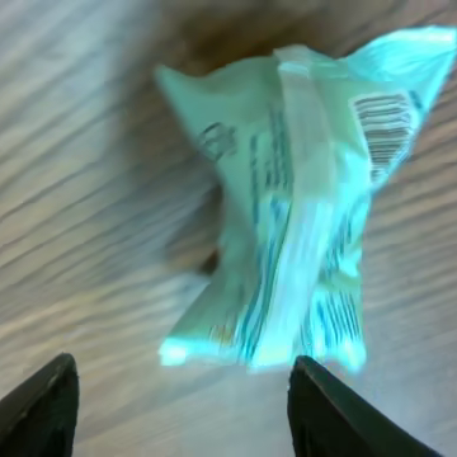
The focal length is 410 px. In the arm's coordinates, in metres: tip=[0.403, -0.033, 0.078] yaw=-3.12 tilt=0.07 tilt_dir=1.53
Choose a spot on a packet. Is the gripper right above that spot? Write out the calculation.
Packet: at (302, 119)
Going straight down, the gripper lands at: (183, 217)
Gap right in the picture ≈ 0.031 m
Gap up in the picture ≈ 0.049 m
Picture right, in the arm's axes = (cos(yaw), sin(yaw)) = (cos(-3.12), sin(-3.12)) = (-1.000, -0.022)
Picture up, in the arm's axes = (-sin(yaw), cos(yaw)) = (0.022, -1.000)
Move = gap right * picture right + gap up * picture up = 0.031 * (-1.000, -0.022) + 0.049 * (0.022, -1.000) = (-0.030, -0.050) m
Goal = tip + move = (0.403, -0.033) + (-0.030, -0.050) = (0.373, -0.083) m
Distance to move = sqrt((-0.030)^2 + (-0.050)^2) = 0.058 m
Lined up (within 0.02 m)? 0.058 >= 0.02, so no
